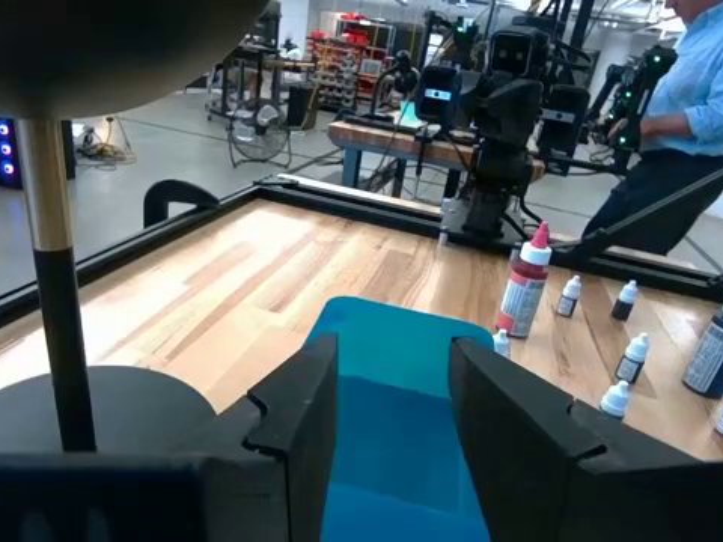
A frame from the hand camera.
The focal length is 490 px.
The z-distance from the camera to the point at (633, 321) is 58.8 centimeters.
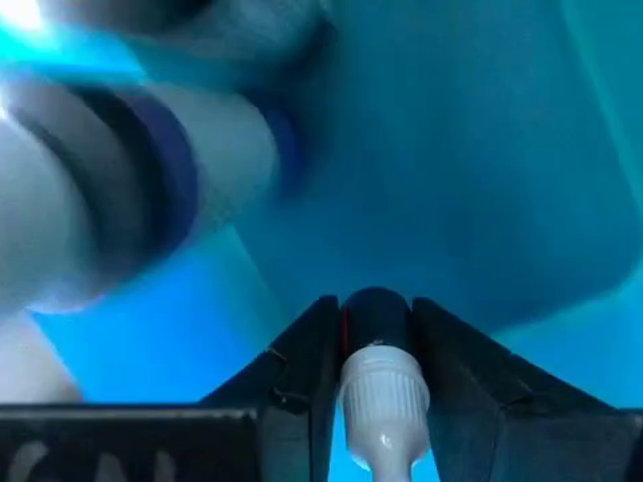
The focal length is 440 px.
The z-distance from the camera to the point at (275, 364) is 7.1 centimeters.
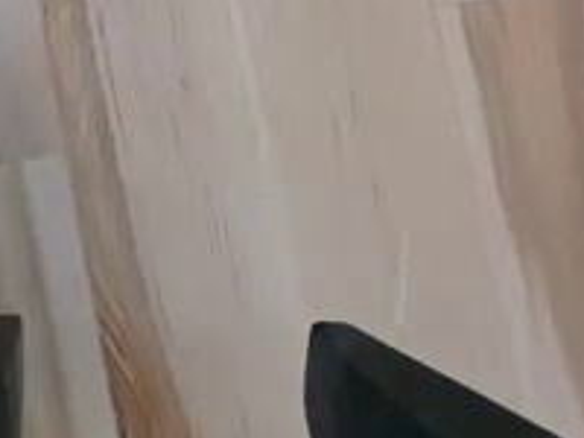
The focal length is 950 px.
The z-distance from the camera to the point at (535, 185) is 22.8 centimeters.
